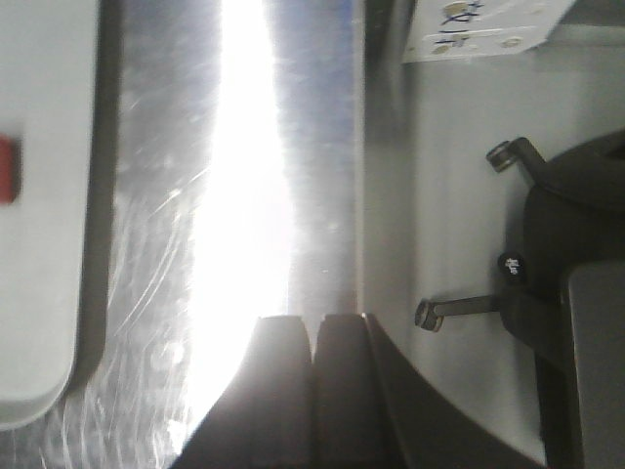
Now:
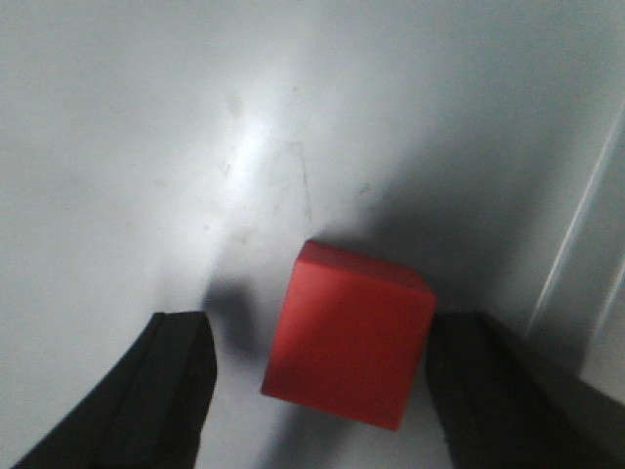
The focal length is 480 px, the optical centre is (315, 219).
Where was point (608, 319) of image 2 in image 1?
[118, 148]
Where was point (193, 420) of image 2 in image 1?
on the gripper
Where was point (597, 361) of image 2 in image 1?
[119, 173]
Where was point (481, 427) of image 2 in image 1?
on the gripper
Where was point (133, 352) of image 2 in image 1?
on the gripper
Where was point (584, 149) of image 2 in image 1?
[69, 63]
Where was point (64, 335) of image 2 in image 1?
out of view
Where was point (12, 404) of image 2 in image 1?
out of view
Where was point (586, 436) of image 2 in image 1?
on the gripper
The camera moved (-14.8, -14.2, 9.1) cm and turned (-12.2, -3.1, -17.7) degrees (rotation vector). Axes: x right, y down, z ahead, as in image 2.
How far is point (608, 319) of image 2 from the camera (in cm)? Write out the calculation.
Match in image 1: (118, 148)
Lens distortion: small
Corrected for the turn = (118, 148) rotated by (12.2, 3.1, 17.7) degrees = (183, -14)
Disparity in x = 183 - 608 = -425 px
Pixels from centre = 183 - 315 = -132 px
Depth = (focal length · move right - pixels from centre · move ahead) / disparity = (480 · (-14.8) - (-132) · 9.1) / (-425) = (-7104 - (-1201.2)) / (-425) = -5902.8 / (-425) = 13.9 cm
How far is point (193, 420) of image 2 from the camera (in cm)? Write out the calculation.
Match in image 1: it moves with the camera, so can't triangulate
Depth by eye ≈ 9.8 cm
